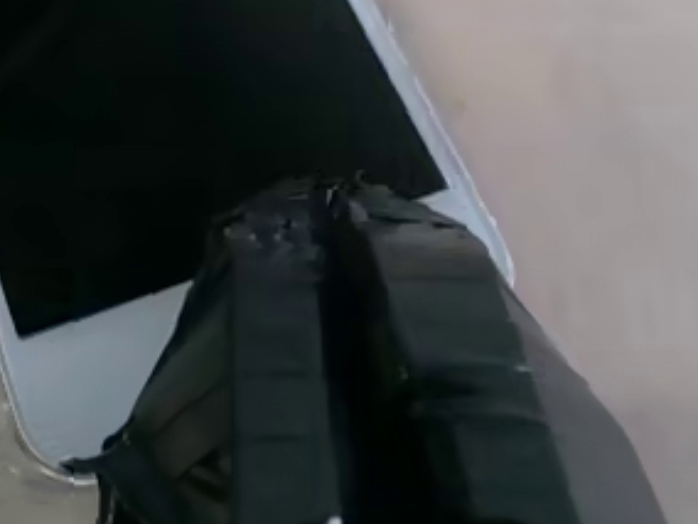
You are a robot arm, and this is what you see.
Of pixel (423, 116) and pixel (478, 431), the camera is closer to pixel (478, 431).
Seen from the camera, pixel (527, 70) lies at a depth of 13.0 centimetres.
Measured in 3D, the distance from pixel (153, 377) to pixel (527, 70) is 7.8 centimetres.
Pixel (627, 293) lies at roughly 12.4 centimetres from the camera.
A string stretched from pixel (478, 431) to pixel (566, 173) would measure 7.2 centimetres.
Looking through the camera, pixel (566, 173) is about 12.7 centimetres away.
